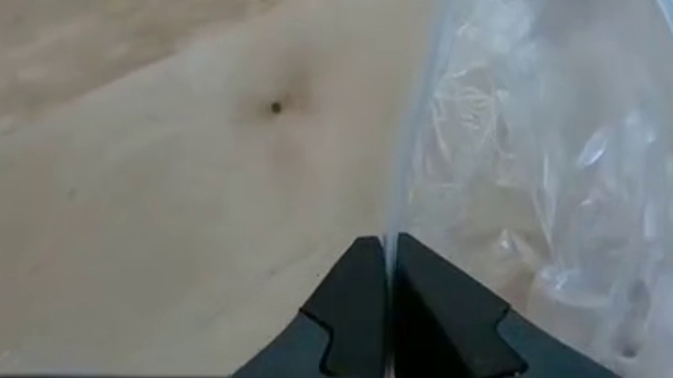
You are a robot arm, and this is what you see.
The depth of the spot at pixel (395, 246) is 99 millimeters.
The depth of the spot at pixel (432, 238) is 169 millimeters.
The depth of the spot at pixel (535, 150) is 185 millimeters.
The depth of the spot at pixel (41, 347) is 118 millimeters.
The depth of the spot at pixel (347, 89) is 149 millimeters.
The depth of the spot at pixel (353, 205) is 153 millimeters.
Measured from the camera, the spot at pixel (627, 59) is 208 millimeters away.
